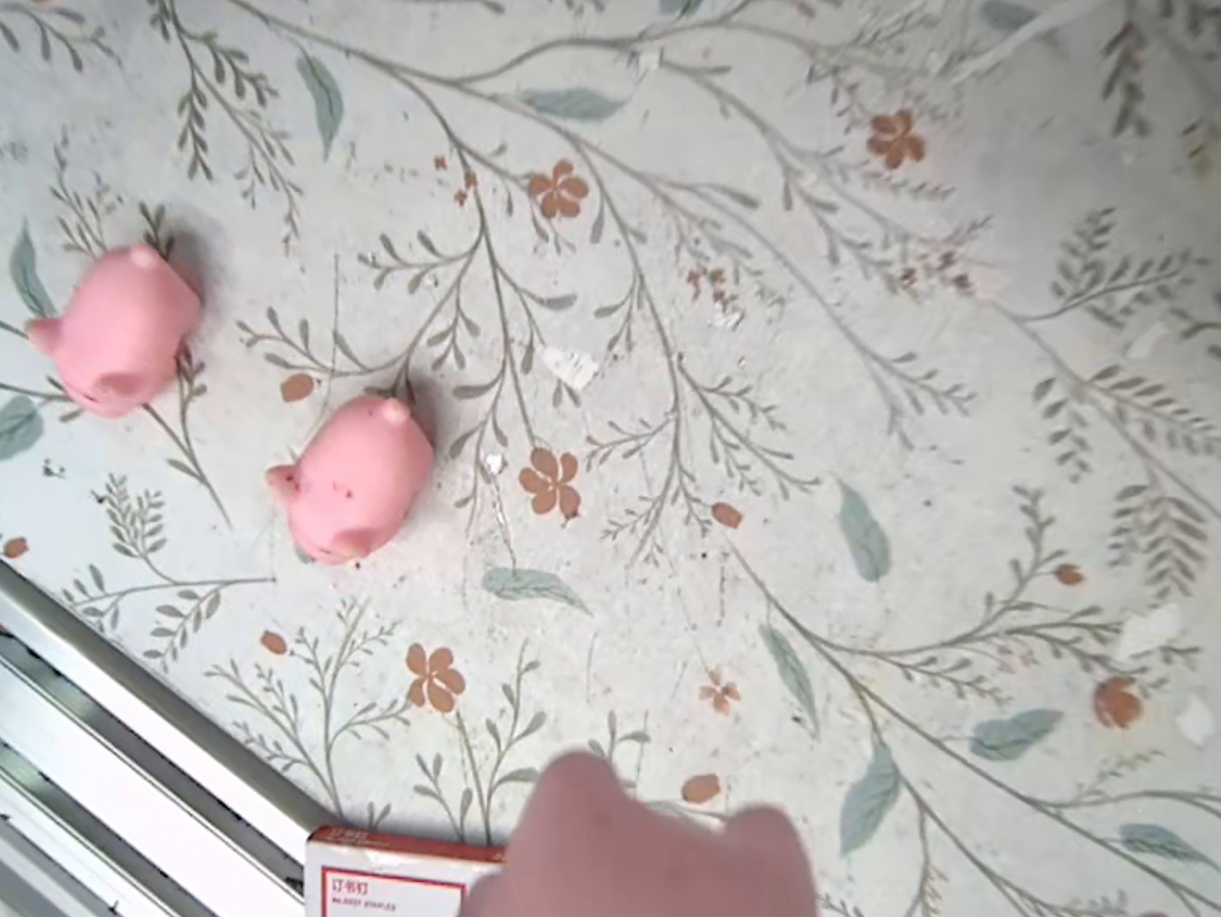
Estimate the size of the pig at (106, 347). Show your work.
True size ≈ 4.2 cm
Endpoints: (65, 386), (183, 276)
Apparent size = √((183 − 65)² + (386 − 276)²) = 161 px
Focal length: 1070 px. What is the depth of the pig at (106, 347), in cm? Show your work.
Depth = focal length × true size / apparent size = 1070 × 4.2 / 161 = 27.9 cm
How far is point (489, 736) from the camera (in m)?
0.303
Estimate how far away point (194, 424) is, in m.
0.313
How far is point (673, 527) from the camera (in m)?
0.288
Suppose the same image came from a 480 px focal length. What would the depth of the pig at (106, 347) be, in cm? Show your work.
Depth = focal length × true size / apparent size = 480 × 4.2 / 161 = 12.5 cm
